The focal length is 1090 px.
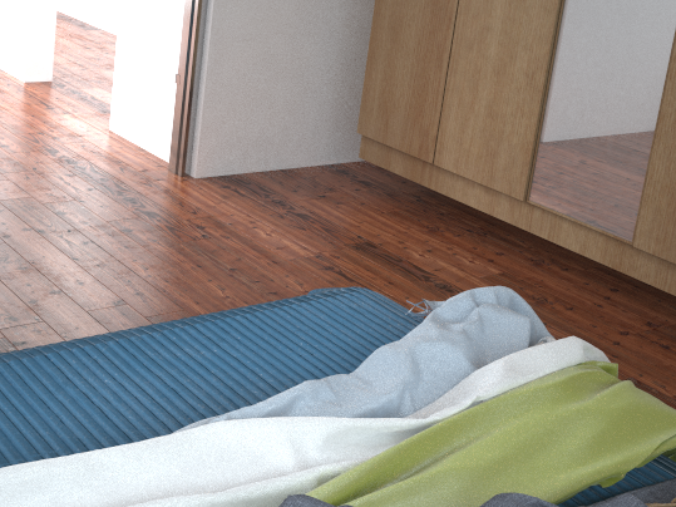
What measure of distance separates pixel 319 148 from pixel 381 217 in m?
0.65

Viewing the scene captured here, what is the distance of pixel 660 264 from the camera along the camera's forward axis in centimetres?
352

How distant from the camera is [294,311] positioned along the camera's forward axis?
251cm

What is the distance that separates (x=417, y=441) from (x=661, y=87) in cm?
191

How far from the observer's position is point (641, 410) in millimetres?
2104

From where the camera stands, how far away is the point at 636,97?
11.4 ft

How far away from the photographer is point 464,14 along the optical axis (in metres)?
3.92

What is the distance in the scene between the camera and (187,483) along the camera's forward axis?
5.74ft

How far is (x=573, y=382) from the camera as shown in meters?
2.16

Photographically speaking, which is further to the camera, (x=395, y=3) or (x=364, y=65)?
(x=364, y=65)

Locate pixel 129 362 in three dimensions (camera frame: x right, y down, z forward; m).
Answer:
(-0.41, 0.21, 2.18)

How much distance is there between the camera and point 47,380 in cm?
206

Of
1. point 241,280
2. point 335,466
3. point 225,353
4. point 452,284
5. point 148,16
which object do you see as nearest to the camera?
point 335,466

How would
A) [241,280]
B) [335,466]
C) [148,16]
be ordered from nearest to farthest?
[335,466] → [241,280] → [148,16]

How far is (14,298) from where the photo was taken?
3073 millimetres

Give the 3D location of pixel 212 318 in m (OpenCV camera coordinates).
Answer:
(-0.28, 0.14, 2.43)

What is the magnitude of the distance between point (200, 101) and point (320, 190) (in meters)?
0.61

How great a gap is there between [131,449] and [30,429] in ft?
0.87

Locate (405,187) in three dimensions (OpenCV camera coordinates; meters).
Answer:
(0.28, -0.28, 4.61)

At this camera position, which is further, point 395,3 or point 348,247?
point 395,3

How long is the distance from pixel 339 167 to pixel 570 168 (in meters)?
1.31

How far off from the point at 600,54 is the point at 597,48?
0.9 inches

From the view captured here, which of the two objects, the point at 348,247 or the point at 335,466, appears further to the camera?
the point at 348,247
